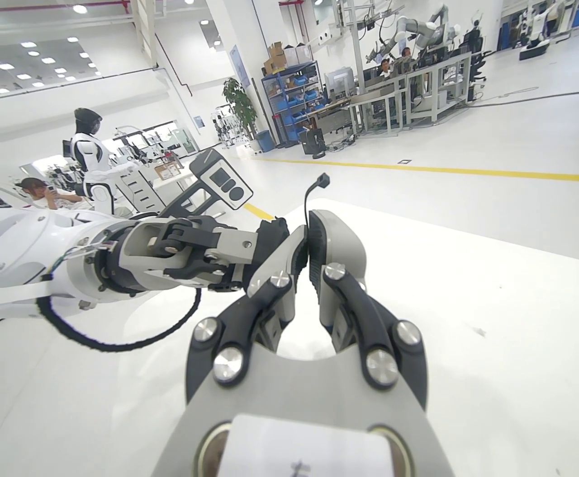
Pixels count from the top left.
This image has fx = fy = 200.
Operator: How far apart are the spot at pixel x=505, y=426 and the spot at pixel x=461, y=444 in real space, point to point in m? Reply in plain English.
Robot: Around 0.04 metres, point to point.
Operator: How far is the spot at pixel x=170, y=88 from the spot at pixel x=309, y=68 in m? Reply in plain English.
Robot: approx 4.07 metres
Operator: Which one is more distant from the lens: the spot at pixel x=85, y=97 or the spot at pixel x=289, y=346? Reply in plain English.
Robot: The spot at pixel x=85, y=97 is further.
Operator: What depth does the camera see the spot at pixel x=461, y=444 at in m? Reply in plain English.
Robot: About 0.18 metres from the camera.
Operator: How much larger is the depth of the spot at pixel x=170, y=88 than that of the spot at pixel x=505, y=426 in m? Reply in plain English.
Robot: Just about 5.38 metres.
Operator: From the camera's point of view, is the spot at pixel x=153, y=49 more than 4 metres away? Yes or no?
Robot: Yes.
